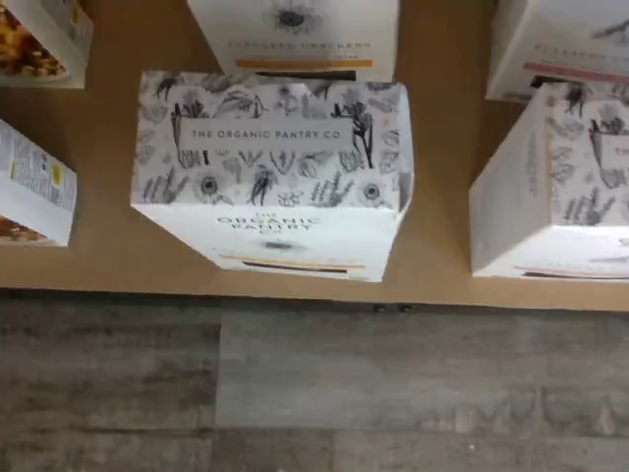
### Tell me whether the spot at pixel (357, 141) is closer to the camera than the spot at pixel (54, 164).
yep

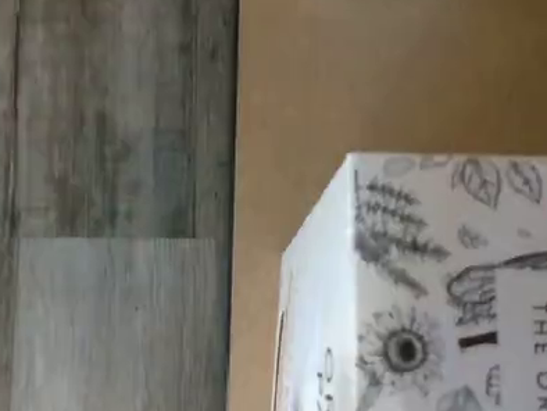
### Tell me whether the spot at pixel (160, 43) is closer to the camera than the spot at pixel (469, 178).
nope

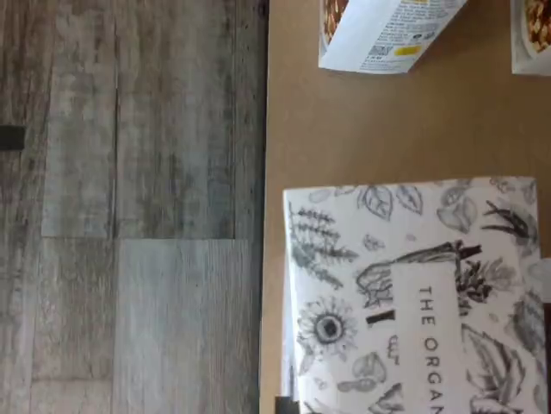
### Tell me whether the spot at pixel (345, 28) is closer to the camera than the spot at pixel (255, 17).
yep

